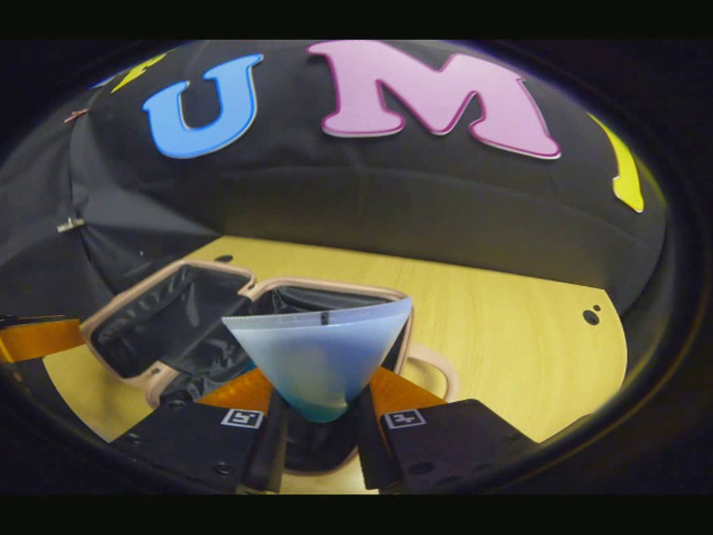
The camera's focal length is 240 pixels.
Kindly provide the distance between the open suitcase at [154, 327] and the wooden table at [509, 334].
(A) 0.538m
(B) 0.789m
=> (A)
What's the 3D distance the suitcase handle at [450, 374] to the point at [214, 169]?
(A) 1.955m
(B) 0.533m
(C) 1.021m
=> (B)
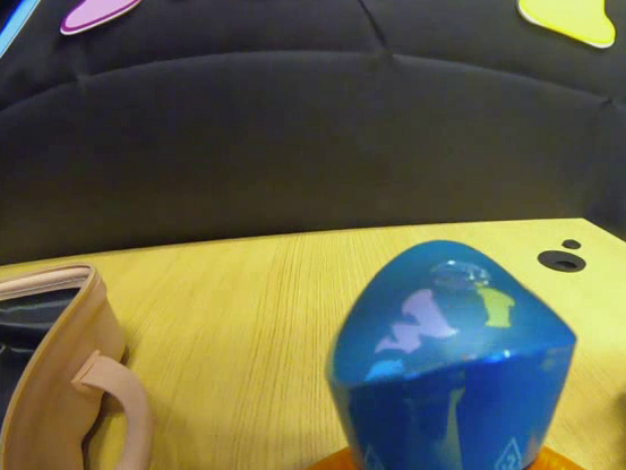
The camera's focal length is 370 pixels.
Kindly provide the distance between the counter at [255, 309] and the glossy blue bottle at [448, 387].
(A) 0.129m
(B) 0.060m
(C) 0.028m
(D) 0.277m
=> (D)
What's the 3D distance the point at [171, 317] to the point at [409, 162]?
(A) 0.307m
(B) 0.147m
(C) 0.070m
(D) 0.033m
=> (A)
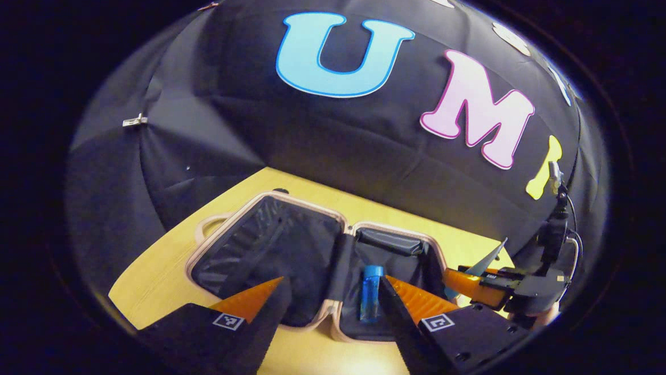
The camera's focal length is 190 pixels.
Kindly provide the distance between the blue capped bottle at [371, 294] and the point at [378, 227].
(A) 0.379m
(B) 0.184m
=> (B)
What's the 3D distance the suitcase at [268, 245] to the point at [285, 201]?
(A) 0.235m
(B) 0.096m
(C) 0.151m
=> (C)
